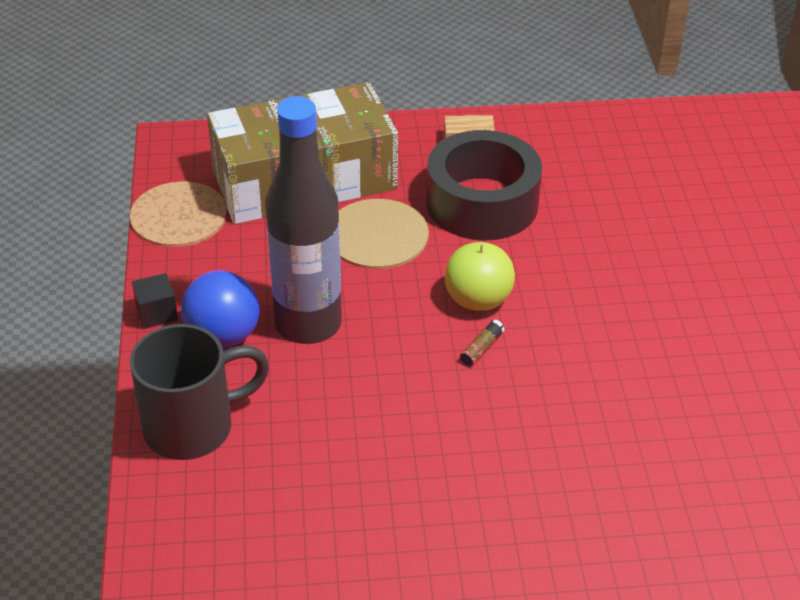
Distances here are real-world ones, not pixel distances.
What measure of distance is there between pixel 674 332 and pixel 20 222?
4.397 feet

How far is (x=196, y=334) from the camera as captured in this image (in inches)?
42.99

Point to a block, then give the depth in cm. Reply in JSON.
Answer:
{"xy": [155, 300], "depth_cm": 118.3}

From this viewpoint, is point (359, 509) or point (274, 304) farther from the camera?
point (274, 304)

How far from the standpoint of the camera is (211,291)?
1143 mm

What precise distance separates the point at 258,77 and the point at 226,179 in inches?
50.16

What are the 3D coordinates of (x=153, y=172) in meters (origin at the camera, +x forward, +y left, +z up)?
(1.358, 0.245, 0.127)

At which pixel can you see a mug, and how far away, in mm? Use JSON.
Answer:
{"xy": [194, 407], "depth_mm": 1057}

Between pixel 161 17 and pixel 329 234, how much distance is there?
167.1 centimetres

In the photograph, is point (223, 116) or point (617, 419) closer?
point (617, 419)

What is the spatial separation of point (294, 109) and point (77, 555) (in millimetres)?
914

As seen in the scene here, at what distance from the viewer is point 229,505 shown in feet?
3.492

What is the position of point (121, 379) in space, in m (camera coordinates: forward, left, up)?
(1.158, 0.237, -0.068)

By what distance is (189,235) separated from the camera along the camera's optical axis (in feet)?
4.216

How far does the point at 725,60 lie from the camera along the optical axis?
8.424 feet

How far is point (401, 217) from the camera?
130.6 cm

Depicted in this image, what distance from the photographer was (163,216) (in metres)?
1.304

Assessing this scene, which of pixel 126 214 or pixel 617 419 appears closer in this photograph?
pixel 617 419

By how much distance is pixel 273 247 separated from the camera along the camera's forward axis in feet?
3.696
